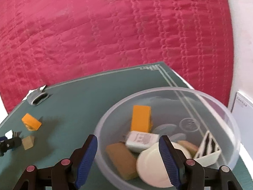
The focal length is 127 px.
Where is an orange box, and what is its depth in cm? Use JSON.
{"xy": [140, 118], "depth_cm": 20.9}
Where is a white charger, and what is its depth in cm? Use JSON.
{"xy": [140, 139], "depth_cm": 17.7}
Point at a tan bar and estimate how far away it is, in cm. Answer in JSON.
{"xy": [122, 160], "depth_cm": 15.4}
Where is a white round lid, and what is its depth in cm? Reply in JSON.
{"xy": [153, 166], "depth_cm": 13.5}
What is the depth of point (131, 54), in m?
0.564
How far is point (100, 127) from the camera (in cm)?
20.1
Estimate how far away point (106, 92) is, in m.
0.388
